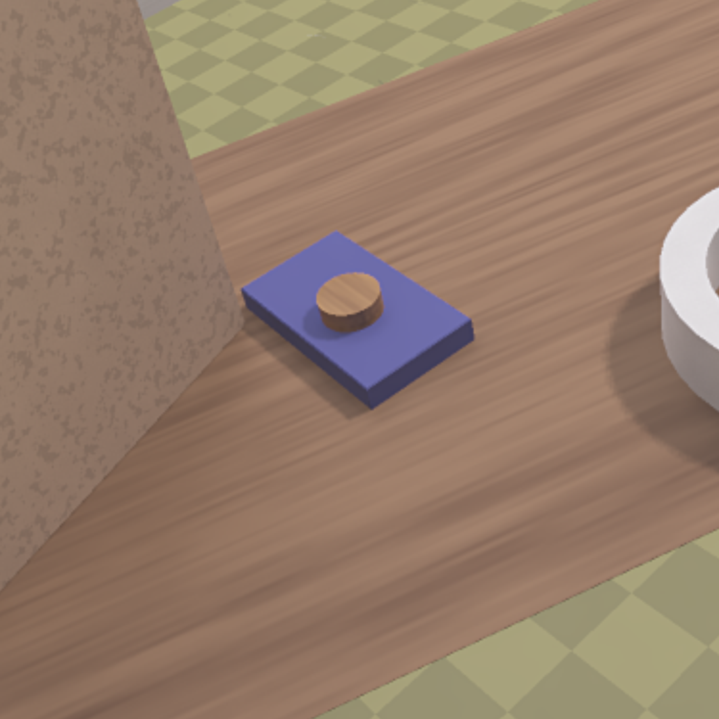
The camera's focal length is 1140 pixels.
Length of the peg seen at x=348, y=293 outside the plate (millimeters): 8 mm
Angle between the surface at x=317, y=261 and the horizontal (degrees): 0°
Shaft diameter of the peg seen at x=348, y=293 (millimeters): 21 mm
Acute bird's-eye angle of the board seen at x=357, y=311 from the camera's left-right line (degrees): 53°
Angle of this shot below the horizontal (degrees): 42°
